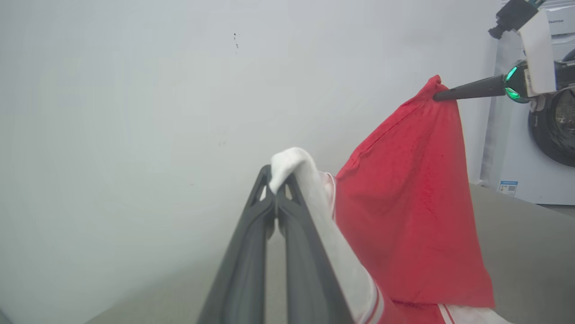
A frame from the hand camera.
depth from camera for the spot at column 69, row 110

48.1 cm

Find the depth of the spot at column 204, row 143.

59.5 cm

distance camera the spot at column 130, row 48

49.7 cm

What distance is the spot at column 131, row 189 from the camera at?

56.0 cm

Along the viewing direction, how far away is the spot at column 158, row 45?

51.6 cm

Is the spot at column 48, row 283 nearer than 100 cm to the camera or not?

yes

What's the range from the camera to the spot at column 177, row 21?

51.8 cm

